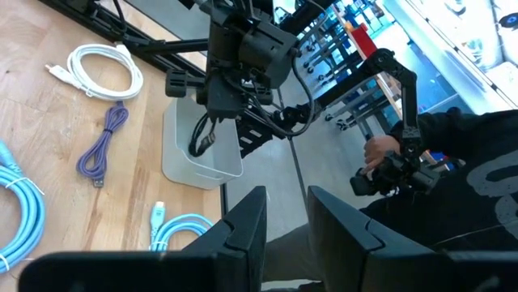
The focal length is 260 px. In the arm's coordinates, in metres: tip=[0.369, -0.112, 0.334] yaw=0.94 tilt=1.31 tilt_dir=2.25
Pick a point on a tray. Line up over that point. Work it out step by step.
Tray: at (180, 150)
Going straight down, the gripper lands: below the picture
Gap right in the picture ≈ 0.039 m
Gap up in the picture ≈ 0.267 m
Picture right, in the arm's axes = (cos(yaw), sin(yaw)) = (cos(0.94), sin(0.94)) = (0.590, 0.808)
Picture up, in the arm's axes = (-sin(yaw), cos(yaw)) = (-0.808, 0.590)
Move = gap right × picture right + gap up × picture up = 0.039 × (0.590, 0.808) + 0.267 × (-0.808, 0.590) = (-0.193, 0.189) m
Target = tip + move = (0.369, -0.112) + (-0.193, 0.189) = (0.176, 0.077) m
Length of the move = √((-0.193)² + 0.189²) = 0.270 m
Lined up before the move (within 0.02 m)? 0.270 ≥ 0.02, so no
